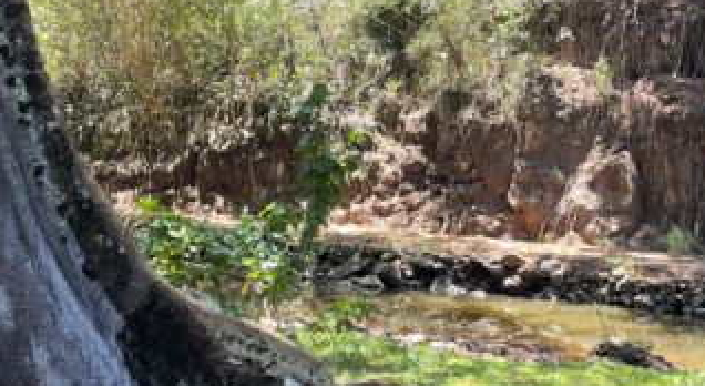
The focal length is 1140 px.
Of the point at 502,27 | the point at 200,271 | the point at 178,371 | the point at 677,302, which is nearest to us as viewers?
the point at 178,371

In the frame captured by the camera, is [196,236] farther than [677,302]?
No

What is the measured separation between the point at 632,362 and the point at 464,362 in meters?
2.18

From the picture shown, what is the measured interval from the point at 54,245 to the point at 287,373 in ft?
2.85

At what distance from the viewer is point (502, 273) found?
1773cm

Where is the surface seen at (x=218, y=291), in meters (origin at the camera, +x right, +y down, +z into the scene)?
(-1.26, 0.94, 11.10)

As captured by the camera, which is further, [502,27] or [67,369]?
[502,27]

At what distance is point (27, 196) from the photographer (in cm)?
358

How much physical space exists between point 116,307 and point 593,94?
1817 cm

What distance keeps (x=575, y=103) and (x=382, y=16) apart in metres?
5.00

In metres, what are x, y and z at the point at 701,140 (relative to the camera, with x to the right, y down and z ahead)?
(6.20, -0.92, 19.73)

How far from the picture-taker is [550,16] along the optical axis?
859 inches

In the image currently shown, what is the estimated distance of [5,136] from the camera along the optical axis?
3681mm

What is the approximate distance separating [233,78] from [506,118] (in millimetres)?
6187

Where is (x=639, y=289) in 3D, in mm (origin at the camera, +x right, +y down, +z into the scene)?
(4230, 1427, 16505)

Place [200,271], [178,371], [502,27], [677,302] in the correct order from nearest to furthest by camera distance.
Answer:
[178,371]
[200,271]
[677,302]
[502,27]

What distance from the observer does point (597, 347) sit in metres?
11.5

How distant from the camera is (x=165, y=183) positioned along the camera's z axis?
2533 cm

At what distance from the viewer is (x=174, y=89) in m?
24.9

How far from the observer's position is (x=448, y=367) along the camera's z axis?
9131 mm

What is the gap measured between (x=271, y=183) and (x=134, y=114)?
338cm

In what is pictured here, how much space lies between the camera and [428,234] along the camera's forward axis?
2173 cm

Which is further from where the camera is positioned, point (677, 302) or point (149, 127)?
point (149, 127)
